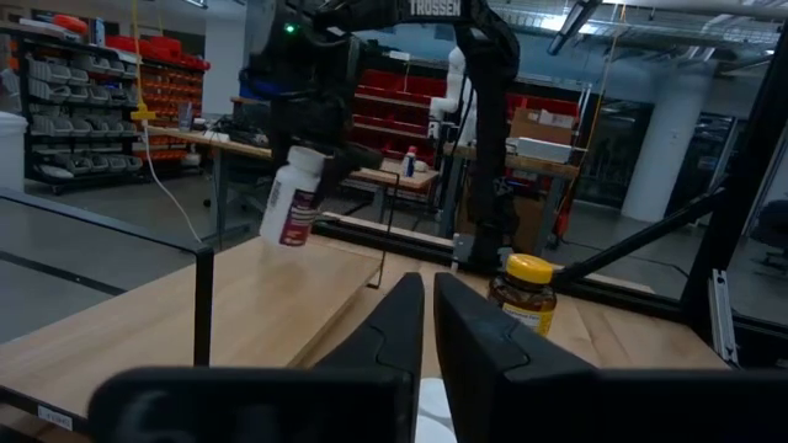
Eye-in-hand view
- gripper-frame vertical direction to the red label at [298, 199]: down
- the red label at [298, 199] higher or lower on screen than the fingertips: higher
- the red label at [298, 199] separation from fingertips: 429 mm
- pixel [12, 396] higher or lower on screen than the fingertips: lower
